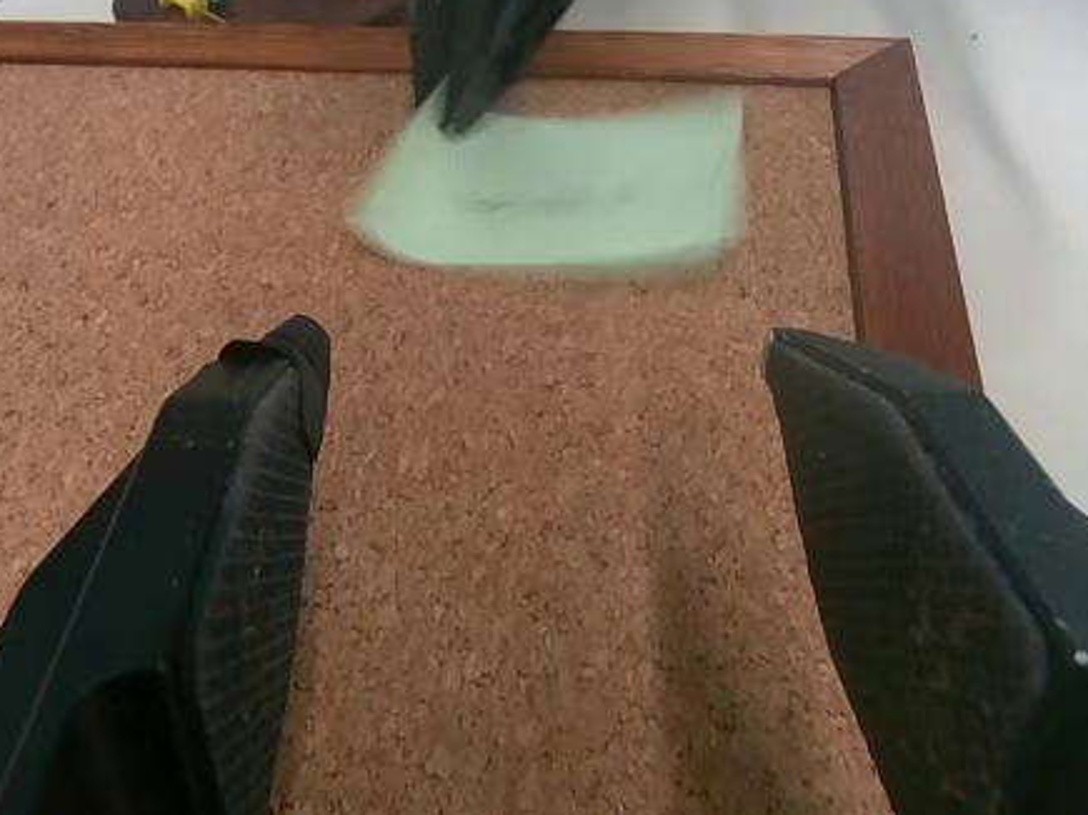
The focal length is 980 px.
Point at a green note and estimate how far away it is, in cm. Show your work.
Location: (641, 188)
Endpoints: (368, 185), (741, 181)
Size in pixels = √((741 - 368)² + (185 - 181)²) = 373 px
Actual size ≈ 7.6 cm
Distance = focal length · actual size / size in pixels = 980 · 7.6 / 373 = 20.0 cm
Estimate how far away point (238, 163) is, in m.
0.217
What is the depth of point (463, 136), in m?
0.215
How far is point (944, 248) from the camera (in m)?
0.175
